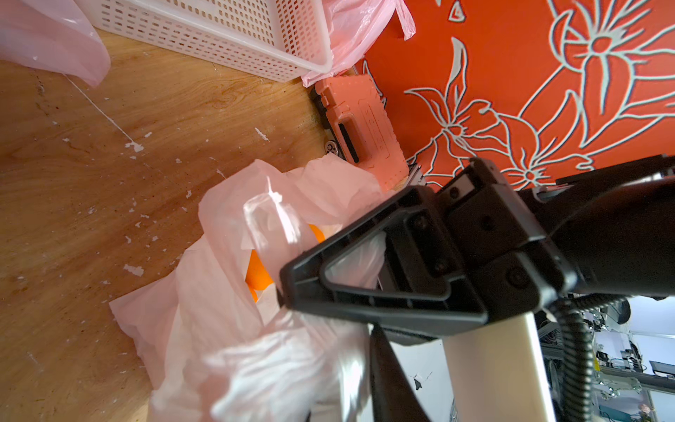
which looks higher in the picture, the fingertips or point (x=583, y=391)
the fingertips

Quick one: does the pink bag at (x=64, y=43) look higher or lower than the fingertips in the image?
higher

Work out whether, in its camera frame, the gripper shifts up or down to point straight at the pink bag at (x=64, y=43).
up

